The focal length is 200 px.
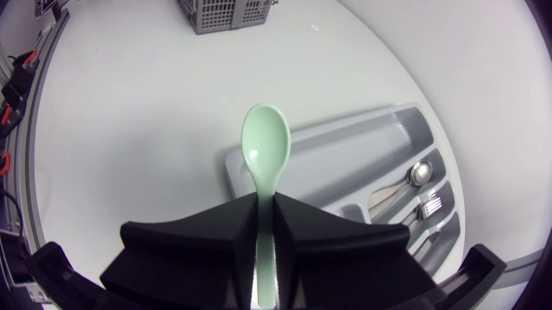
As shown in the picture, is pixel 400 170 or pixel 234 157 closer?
pixel 234 157

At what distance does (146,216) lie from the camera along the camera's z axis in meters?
0.173

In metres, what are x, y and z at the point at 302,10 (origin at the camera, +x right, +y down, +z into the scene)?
(0.088, -0.346, 0.413)

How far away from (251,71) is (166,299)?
0.957 feet

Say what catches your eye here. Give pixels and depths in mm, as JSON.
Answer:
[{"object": "organizer", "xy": [345, 159], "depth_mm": 260}, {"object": "metal spoon", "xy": [420, 173], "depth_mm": 269}, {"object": "green spoon", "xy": [263, 150], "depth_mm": 101}, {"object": "fork", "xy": [429, 207], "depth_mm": 255}, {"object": "basket", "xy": [226, 13], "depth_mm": 270}]

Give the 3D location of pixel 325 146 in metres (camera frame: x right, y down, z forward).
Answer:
(0.077, 0.002, 0.255)

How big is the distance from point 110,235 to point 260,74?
0.977ft

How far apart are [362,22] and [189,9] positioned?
55.8 centimetres

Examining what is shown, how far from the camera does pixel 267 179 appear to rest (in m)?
0.099

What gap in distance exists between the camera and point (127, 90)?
220 millimetres

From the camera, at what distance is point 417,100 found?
1.314ft

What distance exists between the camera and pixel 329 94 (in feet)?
0.999

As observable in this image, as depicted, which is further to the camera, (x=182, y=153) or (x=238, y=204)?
(x=182, y=153)

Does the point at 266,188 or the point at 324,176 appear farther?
the point at 324,176

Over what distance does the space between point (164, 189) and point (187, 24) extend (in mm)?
300

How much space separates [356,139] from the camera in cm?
27.7

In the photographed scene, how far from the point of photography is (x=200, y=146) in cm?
21.9

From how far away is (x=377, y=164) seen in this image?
27.2cm
